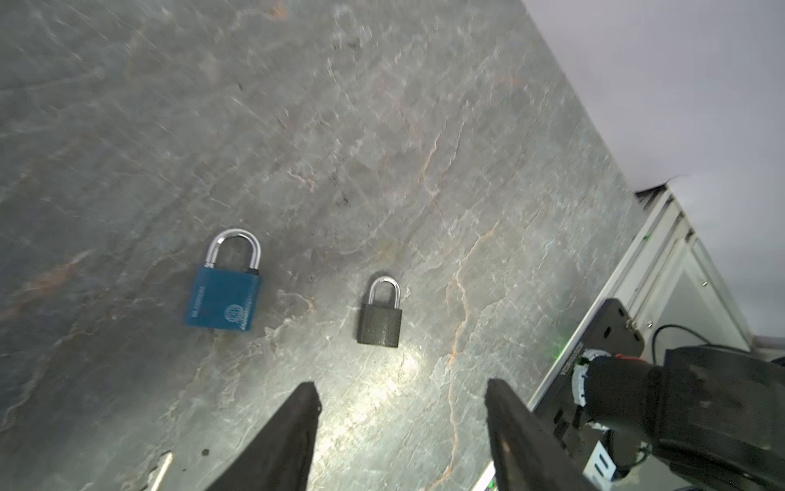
If this photo were rotated 90 degrees clockwise, would the dark padlock at 380,319 be below or above the blue padlock at 225,292?
A) below
B) above
A) below

If the box drawn around the blue padlock at 225,292 is expanded until it covers the dark padlock at 380,319 too, which vertical edge of the box stays where it was, the left or right one?
A) right
B) left
B) left

